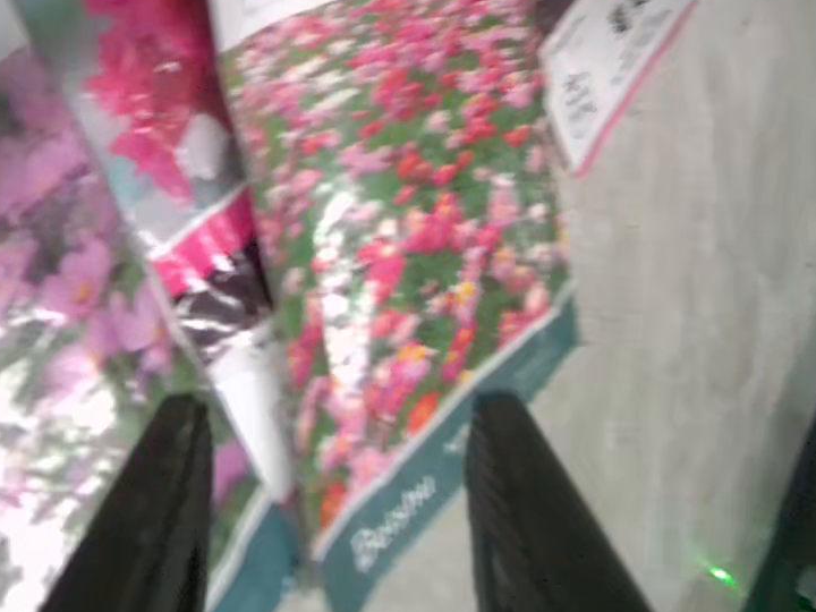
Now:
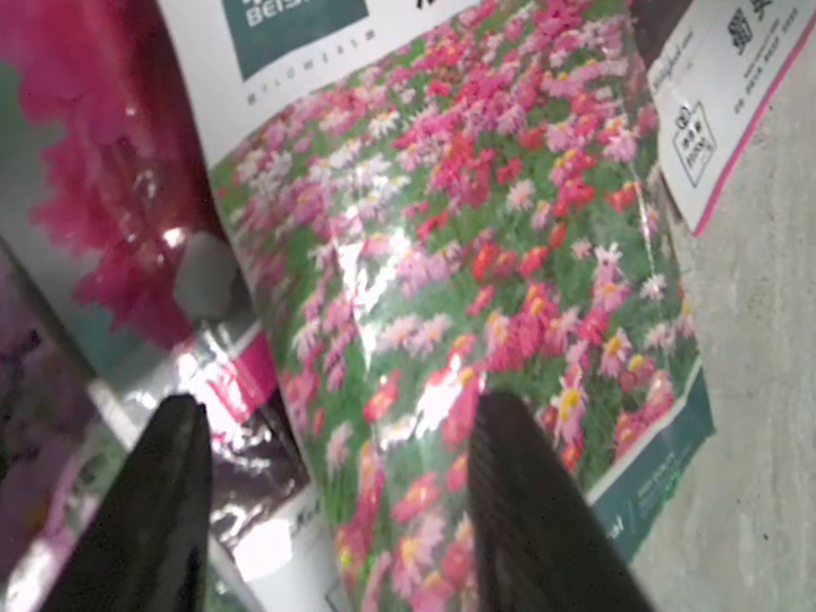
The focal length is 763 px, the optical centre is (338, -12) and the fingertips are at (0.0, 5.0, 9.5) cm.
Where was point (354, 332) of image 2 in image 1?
[310, 200]
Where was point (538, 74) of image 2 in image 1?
[457, 30]
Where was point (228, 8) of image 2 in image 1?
out of view
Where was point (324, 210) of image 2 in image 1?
[293, 105]
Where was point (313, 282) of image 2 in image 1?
[283, 156]
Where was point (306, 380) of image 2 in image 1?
[274, 226]
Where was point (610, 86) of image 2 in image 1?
[511, 48]
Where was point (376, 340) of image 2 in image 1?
[326, 210]
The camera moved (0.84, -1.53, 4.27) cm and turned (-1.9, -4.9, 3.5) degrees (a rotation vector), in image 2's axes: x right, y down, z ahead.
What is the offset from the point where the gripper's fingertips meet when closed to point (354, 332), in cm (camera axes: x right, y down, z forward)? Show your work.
Same point in image 1: (310, 200)
Lens distortion: small
With the camera's turn undone = (310, 200) rotated by (1.9, 4.9, -3.5) degrees = (387, 173)
Shift in y = 173 − 332 = -159 px
Pixels from centre = 173 − (-12) = 185 px
Depth = (focal length × move down − pixels from centre × move ahead) / shift = (763 × (-1.53) − 185 × 4.27) / (-159) = (-1167.39 − 789.95) / (-159) = -1957.34 / (-159) = 12.3 cm
Right of the camera ≈ 0.3 cm
Down from the camera ≈ 5.2 cm
Offset = (right, down, depth) − fingertips = (0.3, 5.2, 12.3) − (0.0, 5.0, 9.5) = (0.3, 0.2, 2.8) cm
Between the fingers? no
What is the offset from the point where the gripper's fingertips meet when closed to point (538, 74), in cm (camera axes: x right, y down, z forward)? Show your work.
Same point in image 1: (457, 30)
Lens distortion: small
With the camera's turn undone = (457, 30) rotated by (1.9, 4.9, -3.5) degrees = (526, -4)
Shift in y = -4 − 74 = -78 px
Pixels from centre = -4 − (-12) = 8 px
Depth = (focal length × move down − pixels from centre × move ahead) / shift = (763 × (-1.53) − 8 × 4.27) / (-78) = (-1167.39 − 34.16) / (-78) = -1201.55 / (-78) = 15.4 cm
Right of the camera = (x − centre x) × depth / focal length = (538 − 338) × 15.4 / 763 = 4.0 cm
Down from the camera = (y − centre y) × depth / focal length = (74 − (-12)) × 15.4 / 763 = 1.7 cm
Offset = (right, down, depth) − fingertips = (4.0, 1.7, 15.4) − (0.0, 5.0, 9.5) = (4.0, -3.3, 5.9) cm
Between the fingers? no
